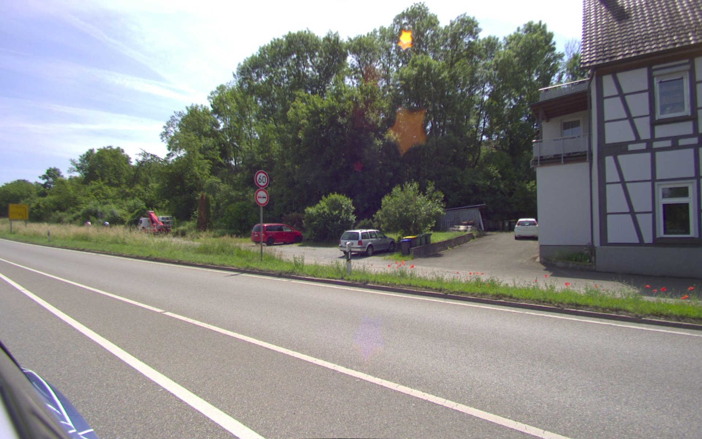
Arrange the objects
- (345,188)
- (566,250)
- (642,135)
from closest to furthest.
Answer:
(642,135) → (566,250) → (345,188)

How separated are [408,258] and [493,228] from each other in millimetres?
20924

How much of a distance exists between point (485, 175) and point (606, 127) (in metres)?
23.5

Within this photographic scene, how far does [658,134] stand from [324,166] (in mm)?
29572

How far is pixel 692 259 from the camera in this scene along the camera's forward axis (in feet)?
42.0

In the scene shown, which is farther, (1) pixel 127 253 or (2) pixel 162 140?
(2) pixel 162 140

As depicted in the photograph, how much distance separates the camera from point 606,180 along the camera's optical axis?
568 inches

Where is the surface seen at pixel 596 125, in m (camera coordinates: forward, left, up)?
(14.78, -10.16, 3.67)

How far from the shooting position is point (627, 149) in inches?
555

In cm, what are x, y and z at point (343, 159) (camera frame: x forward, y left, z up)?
(3858, 22, 605)

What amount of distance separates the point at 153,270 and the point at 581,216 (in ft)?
58.0

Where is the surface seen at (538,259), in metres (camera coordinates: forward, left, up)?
(18.09, -9.54, -1.97)

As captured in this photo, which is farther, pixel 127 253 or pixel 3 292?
pixel 127 253

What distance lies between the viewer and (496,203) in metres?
37.5

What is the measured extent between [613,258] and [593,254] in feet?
6.29

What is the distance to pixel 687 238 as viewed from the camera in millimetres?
12939

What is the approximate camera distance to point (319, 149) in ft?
127

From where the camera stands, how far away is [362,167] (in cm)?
4048

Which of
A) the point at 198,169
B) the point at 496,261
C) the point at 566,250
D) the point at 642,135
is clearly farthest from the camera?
the point at 198,169

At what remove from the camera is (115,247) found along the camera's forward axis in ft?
69.0

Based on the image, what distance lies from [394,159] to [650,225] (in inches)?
1015

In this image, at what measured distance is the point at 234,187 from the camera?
54165mm

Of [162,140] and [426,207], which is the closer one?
[426,207]
